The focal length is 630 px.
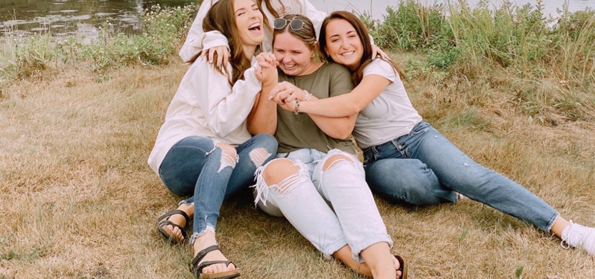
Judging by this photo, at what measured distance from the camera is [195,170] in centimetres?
324

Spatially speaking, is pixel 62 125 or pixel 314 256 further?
pixel 62 125

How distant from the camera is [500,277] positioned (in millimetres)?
2844

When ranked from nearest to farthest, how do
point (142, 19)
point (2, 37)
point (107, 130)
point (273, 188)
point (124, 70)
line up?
point (273, 188), point (107, 130), point (124, 70), point (2, 37), point (142, 19)

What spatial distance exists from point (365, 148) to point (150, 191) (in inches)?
51.0

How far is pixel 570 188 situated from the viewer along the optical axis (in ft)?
12.8

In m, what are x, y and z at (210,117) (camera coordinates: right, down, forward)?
(-0.43, -0.11, 3.14)

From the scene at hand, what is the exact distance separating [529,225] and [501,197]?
0.69 feet

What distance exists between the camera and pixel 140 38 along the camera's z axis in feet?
24.3

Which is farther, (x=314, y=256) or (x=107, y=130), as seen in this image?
(x=107, y=130)

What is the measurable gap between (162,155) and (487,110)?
320 cm

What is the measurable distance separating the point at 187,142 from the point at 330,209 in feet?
2.61

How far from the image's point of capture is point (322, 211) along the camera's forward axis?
294 cm

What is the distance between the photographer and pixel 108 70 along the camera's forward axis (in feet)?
22.0

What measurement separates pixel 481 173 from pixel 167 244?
1.62 m

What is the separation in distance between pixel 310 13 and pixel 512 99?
2.47 metres

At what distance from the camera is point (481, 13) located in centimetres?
693

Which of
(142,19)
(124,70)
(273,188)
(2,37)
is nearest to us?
(273,188)

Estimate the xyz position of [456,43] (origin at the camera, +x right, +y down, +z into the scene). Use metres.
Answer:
(1.65, -0.99, 6.47)

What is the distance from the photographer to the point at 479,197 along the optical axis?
3245mm

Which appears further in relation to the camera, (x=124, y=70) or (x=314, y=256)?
(x=124, y=70)

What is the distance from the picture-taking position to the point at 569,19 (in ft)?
21.7

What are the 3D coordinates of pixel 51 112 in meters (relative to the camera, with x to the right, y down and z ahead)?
(-2.00, -0.22, 5.23)
